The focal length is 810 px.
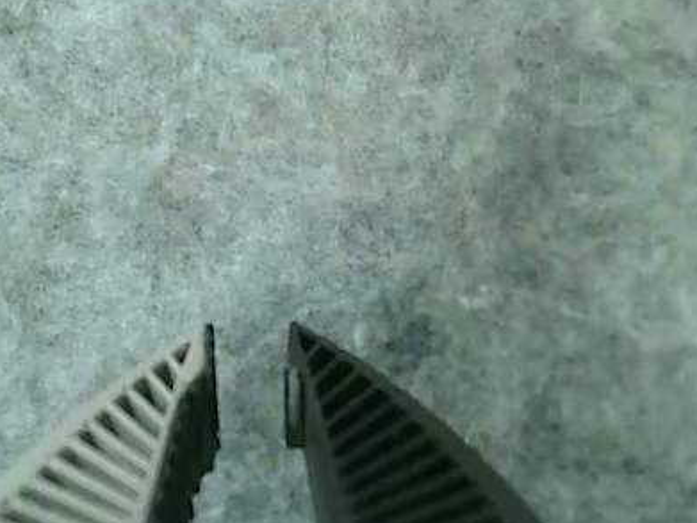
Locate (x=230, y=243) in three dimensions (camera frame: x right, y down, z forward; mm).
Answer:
(-21, -3, 147)

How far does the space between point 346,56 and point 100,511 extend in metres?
0.098

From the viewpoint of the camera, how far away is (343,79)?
0.153 metres

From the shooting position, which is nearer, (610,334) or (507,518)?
(507,518)

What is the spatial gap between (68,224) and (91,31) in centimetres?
3.8

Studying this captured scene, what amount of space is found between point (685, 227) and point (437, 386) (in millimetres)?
54

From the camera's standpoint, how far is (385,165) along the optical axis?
15.1 centimetres

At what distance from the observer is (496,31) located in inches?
6.18

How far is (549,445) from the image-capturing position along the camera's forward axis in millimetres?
146

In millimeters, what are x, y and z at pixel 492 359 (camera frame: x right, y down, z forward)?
(26, 17, 147)

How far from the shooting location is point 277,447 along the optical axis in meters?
0.142

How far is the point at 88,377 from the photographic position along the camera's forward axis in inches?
5.57

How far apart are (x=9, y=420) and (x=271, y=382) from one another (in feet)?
0.152

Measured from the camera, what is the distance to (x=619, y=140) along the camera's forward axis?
155mm

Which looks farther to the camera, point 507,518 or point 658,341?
point 658,341

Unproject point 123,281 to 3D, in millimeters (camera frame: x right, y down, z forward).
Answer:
(-41, 4, 144)

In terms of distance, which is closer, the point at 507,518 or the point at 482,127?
the point at 507,518

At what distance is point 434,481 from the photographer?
9.7 centimetres

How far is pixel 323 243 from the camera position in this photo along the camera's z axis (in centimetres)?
14.8

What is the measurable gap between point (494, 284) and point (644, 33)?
5.7 cm

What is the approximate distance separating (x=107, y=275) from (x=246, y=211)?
0.028 m
